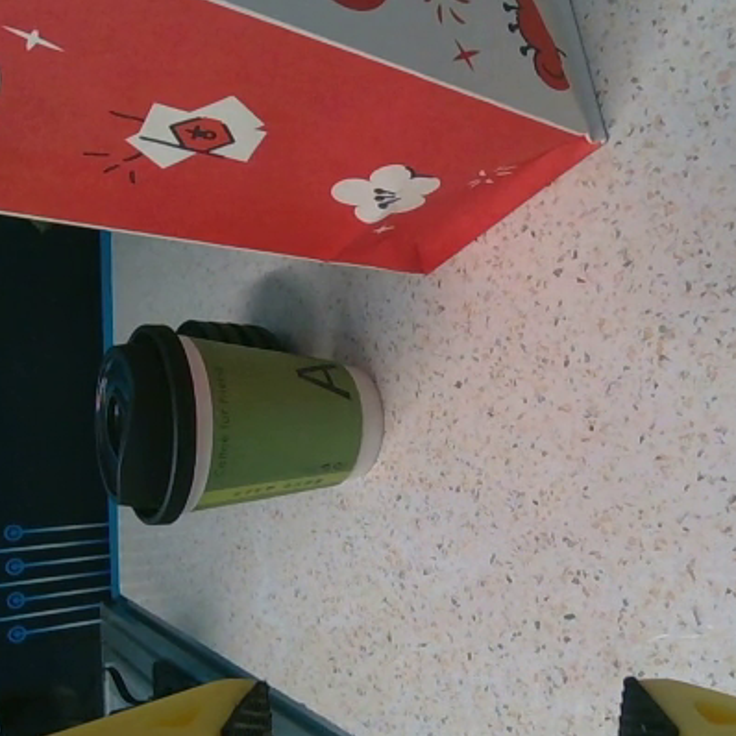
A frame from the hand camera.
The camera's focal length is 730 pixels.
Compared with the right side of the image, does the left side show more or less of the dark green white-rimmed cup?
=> More.
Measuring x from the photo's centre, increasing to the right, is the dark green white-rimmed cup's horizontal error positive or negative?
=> Negative.
